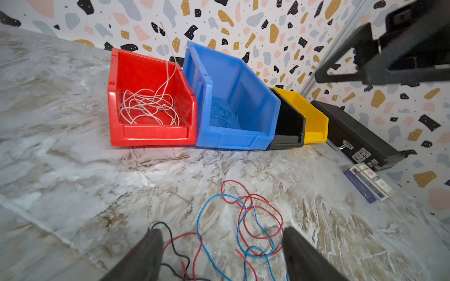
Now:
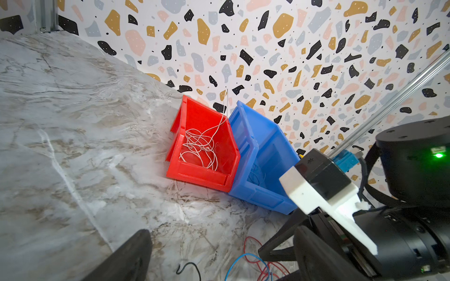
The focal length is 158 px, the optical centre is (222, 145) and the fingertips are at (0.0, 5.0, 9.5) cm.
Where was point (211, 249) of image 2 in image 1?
[185, 204]
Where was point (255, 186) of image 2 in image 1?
[222, 129]
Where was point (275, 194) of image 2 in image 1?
[246, 131]
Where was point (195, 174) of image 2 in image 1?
[147, 134]
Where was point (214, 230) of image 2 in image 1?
[186, 185]
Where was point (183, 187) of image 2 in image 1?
[142, 154]
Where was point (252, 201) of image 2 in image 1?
[224, 146]
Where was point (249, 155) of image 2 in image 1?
[204, 95]
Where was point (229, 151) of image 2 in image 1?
[186, 100]
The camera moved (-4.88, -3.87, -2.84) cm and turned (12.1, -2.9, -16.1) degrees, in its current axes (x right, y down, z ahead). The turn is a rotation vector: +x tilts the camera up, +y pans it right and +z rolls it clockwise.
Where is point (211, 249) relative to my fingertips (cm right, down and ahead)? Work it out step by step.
In image 1: (185, 204)
Lens distortion: small
Corrected for the turn = (185, 204) rotated by (-12.1, 2.9, 16.1) degrees = (169, 231)
Parallax in x = 169 - 211 = -42 px
Pixels from centre = 169 - 222 = -53 px
Depth = (focal length × move right - pixels from centre × move ahead) / parallax = (158 × (-4.88) - (-53) × (-2.84)) / (-42) = (-771.04 - 150.52) / (-42) = -921.56 / (-42) = 21.9 cm
Right of the camera ≈ -1.5 cm
Down from the camera ≈ 13.5 cm
From the fingertips = (right, down, depth) - fingertips = (-1.5, 13.5, 21.9) - (0.0, 5.0, 9.5) = (-1.5, 8.5, 12.4) cm
Is that point where the fingertips would close? no
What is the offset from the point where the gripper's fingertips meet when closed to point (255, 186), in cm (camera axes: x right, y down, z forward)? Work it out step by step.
In image 1: (222, 129)
Lens distortion: small
Corrected for the turn = (222, 129) rotated by (-12.1, 2.9, 16.1) degrees = (230, 164)
Parallax in x = 230 - 255 = -25 px
Pixels from centre = 230 - 222 = 8 px
Depth = (focal length × move right - pixels from centre × move ahead) / parallax = (158 × (-4.88) - 8 × (-2.84)) / (-25) = (-771.04 - (-22.72)) / (-25) = -748.32 / (-25) = 29.9 cm
Right of the camera ≈ 6.2 cm
Down from the camera ≈ 7.2 cm
From the fingertips = (right, down, depth) - fingertips = (6.2, 7.2, 29.9) - (0.0, 5.0, 9.5) = (6.2, 2.2, 20.4) cm
Is that point where the fingertips would close? no
